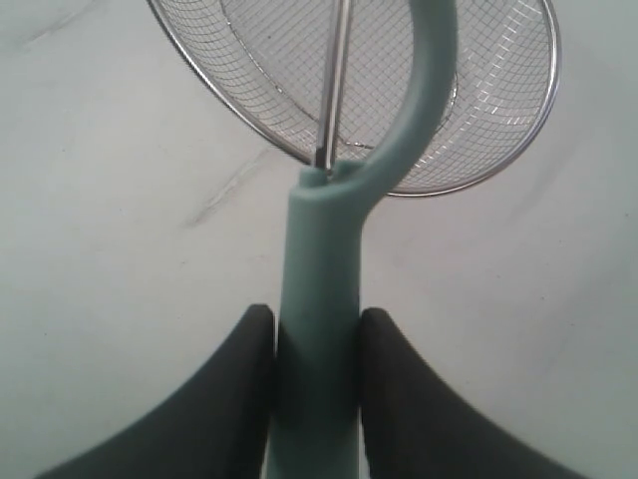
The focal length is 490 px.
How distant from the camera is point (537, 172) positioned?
358mm

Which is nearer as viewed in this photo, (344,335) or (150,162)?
(344,335)

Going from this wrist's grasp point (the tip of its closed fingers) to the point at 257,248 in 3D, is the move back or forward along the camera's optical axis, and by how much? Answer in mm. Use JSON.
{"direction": "forward", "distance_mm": 228}

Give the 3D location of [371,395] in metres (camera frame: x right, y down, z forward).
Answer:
(0.009, 0.029, 0.080)

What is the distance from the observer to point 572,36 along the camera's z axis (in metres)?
0.374

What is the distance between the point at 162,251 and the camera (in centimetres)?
34.8

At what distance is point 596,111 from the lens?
0.365 m

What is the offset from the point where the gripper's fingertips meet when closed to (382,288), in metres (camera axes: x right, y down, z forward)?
(0.044, 0.016, 0.225)

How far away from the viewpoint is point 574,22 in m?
0.375

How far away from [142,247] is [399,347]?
0.952 feet

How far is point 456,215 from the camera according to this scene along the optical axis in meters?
0.353

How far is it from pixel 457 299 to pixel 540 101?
14.0 centimetres

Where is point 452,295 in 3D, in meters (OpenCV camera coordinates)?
(0.094, 0.054, 0.345)

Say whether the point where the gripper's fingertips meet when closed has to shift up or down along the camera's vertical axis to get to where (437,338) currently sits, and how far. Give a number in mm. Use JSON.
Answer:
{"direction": "down", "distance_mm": 49}

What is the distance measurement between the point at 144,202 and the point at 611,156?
33.9cm

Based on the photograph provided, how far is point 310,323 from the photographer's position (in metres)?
0.105

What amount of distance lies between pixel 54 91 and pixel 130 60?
0.059 m

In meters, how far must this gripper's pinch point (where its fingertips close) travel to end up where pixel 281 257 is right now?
0.228

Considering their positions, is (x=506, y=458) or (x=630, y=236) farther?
(x=630, y=236)

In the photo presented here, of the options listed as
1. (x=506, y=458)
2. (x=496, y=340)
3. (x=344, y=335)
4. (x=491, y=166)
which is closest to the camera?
(x=506, y=458)

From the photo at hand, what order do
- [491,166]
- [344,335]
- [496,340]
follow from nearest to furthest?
[344,335], [491,166], [496,340]

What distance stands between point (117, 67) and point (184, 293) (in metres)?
0.176

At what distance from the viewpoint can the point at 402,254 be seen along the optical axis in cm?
34.9

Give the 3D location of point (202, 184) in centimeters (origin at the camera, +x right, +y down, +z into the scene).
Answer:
(-8.3, -2.5, 35.5)

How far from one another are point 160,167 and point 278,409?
308 millimetres

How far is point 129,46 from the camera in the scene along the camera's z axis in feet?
1.217
